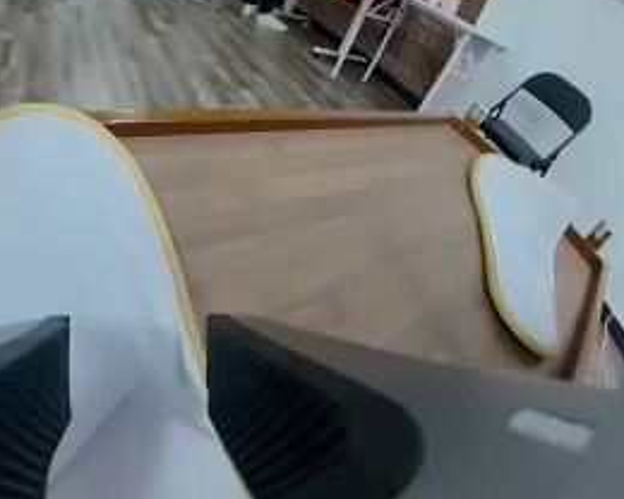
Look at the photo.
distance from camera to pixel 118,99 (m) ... 1.24
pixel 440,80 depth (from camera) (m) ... 1.95
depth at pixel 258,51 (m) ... 2.30
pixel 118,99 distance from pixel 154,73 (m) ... 0.36
